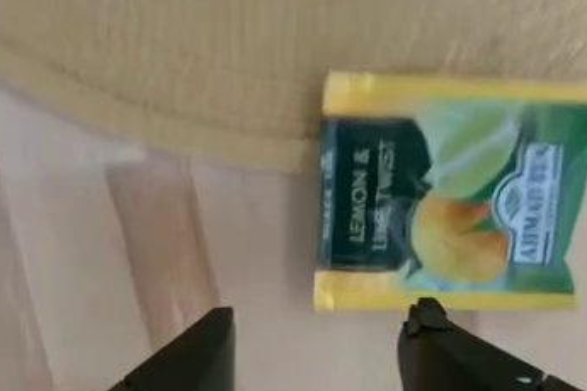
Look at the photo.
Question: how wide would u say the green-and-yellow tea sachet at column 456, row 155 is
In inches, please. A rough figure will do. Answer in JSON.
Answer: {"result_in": 3}

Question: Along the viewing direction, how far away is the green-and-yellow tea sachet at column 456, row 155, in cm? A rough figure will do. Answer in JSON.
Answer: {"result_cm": 15}

